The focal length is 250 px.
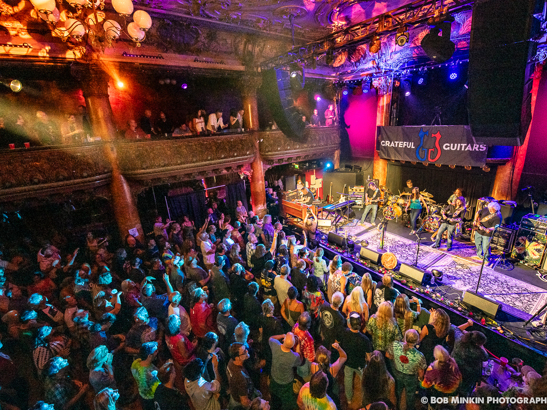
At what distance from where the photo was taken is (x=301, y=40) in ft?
30.0

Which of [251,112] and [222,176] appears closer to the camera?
[251,112]

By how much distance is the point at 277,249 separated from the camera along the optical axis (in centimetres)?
680

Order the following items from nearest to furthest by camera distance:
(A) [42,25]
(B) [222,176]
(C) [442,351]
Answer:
1. (C) [442,351]
2. (A) [42,25]
3. (B) [222,176]

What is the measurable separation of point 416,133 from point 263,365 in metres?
9.47

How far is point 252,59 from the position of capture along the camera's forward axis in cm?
913

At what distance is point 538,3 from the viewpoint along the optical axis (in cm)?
343

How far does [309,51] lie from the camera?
6.57 m

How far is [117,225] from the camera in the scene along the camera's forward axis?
8.07 meters

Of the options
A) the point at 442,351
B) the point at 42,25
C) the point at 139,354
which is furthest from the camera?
the point at 42,25

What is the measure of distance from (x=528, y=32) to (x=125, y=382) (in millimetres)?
7678

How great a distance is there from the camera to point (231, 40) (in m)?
8.45

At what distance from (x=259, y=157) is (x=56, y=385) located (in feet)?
28.3

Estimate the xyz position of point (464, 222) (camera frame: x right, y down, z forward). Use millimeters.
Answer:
(7035, 637, 9293)

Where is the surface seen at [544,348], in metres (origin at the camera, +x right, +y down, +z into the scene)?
(4.29, 2.28, 4.00)

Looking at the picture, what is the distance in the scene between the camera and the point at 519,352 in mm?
4092

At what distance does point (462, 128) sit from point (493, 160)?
4.85 ft

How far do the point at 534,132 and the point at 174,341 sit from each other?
11333mm

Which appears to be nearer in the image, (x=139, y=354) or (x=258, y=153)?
(x=139, y=354)

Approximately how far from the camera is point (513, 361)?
3457 millimetres

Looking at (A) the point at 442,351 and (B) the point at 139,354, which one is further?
(B) the point at 139,354

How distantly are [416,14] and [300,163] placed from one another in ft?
29.3

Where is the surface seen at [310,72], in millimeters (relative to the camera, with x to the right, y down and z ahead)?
(1654, -5966, 11375)
